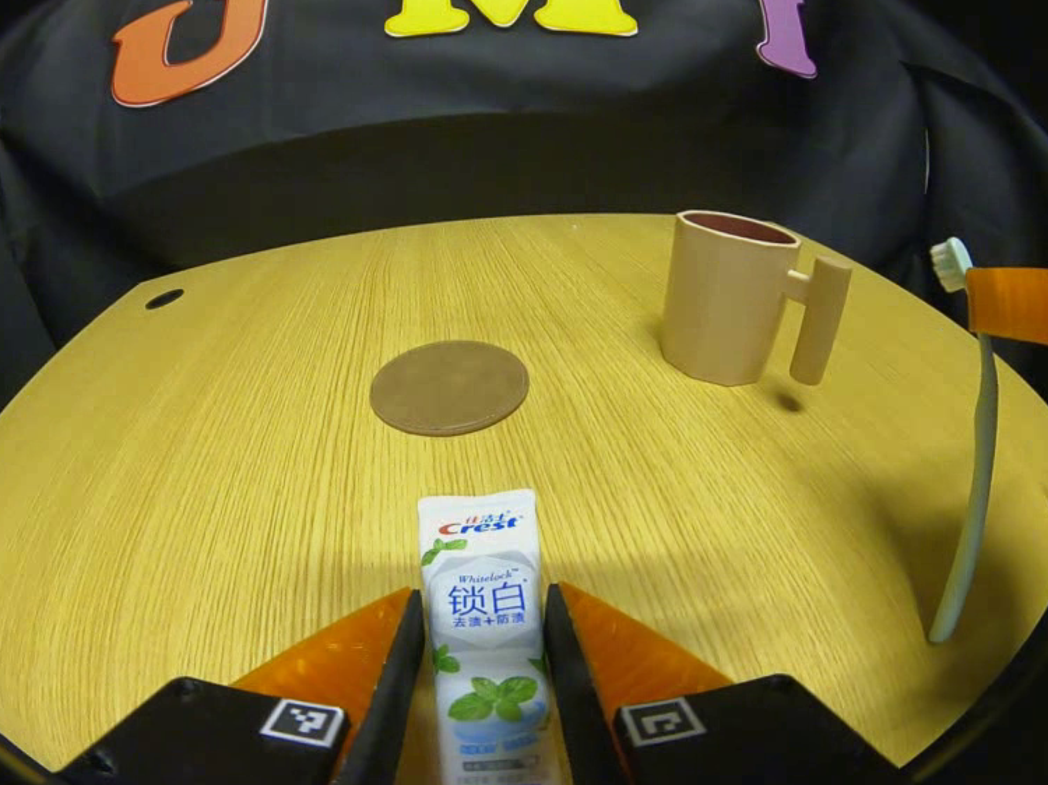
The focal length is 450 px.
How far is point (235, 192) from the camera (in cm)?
43.7
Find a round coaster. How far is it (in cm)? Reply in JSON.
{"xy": [449, 387], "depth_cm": 24.6}
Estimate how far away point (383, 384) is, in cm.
24.8
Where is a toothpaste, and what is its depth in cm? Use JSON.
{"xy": [492, 653], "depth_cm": 11.3}
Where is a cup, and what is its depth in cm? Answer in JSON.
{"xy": [735, 278], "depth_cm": 19.1}
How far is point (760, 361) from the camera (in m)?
0.231
